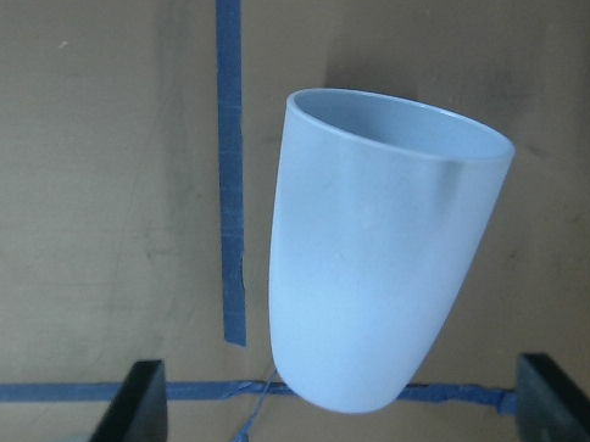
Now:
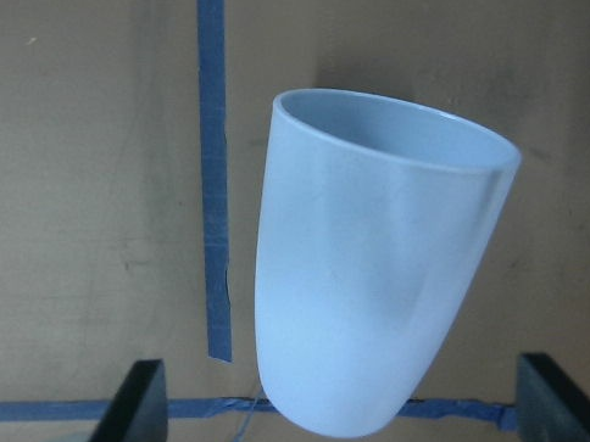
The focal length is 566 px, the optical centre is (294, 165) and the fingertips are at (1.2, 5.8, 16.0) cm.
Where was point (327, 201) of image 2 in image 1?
[337, 189]
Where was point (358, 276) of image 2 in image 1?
[365, 259]
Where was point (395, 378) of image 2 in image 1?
[399, 356]
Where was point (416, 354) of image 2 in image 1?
[418, 334]
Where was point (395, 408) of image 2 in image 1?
[401, 385]
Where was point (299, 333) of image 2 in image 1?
[310, 312]
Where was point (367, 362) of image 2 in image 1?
[373, 339]
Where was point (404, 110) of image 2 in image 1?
[408, 108]
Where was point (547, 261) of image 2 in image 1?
[544, 252]
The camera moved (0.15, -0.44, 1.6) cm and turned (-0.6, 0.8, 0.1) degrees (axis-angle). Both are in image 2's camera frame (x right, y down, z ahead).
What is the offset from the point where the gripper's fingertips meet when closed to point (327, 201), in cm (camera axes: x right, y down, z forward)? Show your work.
In image 1: (337, 189)
Lens distortion: small
Without the rotation = (337, 189) rotated by (0.6, -0.8, -0.1) degrees = (329, 183)
Shift in y = 183 - 201 = -18 px
Pixels from centre = 183 - 165 = 18 px
Depth = (focal length × move down - pixels from centre × move ahead) / shift = (566 × (-0.44) - 18 × 1.6) / (-18) = (-249.04 - 28.8) / (-18) = -277.84 / (-18) = 15.4 cm
Right of the camera = (x - centre x) × depth / focal length = (327 - 294) × 15.4 / 566 = 0.9 cm
Down from the camera = (y - centre y) × depth / focal length = (201 - 165) × 15.4 / 566 = 1.0 cm
From the fingertips = (right, down, depth) - fingertips = (0.9, 1.0, 15.4) - (1.2, 5.8, 16.0) = (-0.3, -4.8, -0.6) cm
Between the fingers? no
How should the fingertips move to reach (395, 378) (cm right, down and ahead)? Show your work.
In image 1: (399, 356)
Lens distortion: small
Without the rotation = (399, 356) rotated by (0.6, -0.8, -0.1) degrees = (391, 349)
Shift in y = 349 - 378 = -29 px
Pixels from centre = 349 - 165 = 184 px
Depth = (focal length × move down - pixels from centre × move ahead) / shift = (566 × (-0.44) - 184 × 1.6) / (-29) = (-249.04 - 294.4) / (-29) = -543.44 / (-29) = 18.7 cm
Right of the camera = (x - centre x) × depth / focal length = (395 - 294) × 18.7 / 566 = 3.3 cm
Down from the camera = (y - centre y) × depth / focal length = (378 - 165) × 18.7 / 566 = 7.0 cm
From the fingertips = (right, down, depth) - fingertips = (3.3, 7.0, 18.7) - (1.2, 5.8, 16.0) = (2.1, 1.2, 2.7) cm
Between the fingers? no
